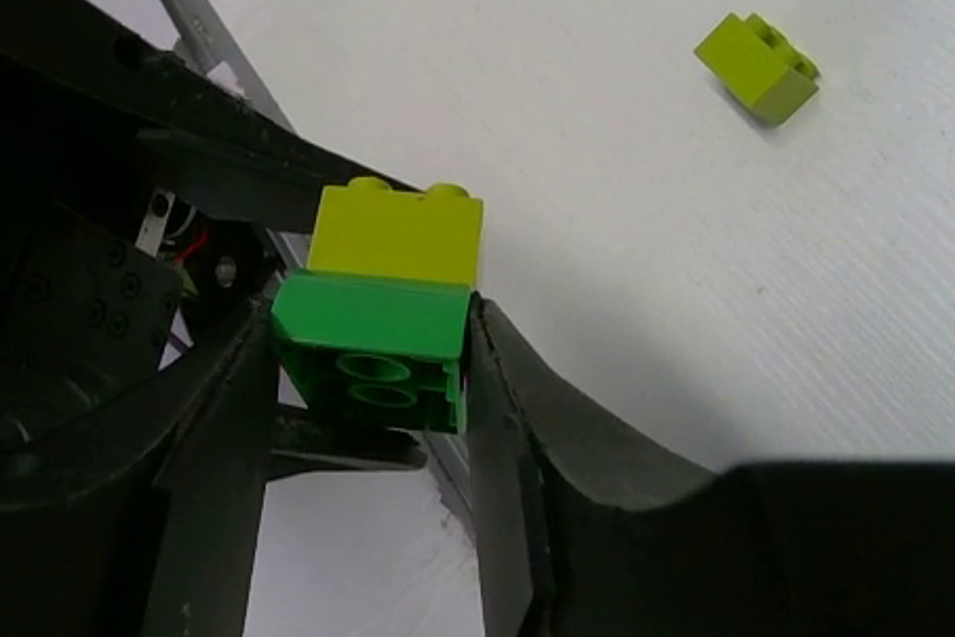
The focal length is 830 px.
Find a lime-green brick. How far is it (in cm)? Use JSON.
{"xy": [749, 53], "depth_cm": 28.8}
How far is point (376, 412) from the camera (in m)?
0.162
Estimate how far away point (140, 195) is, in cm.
21.2
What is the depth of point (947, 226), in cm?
26.8
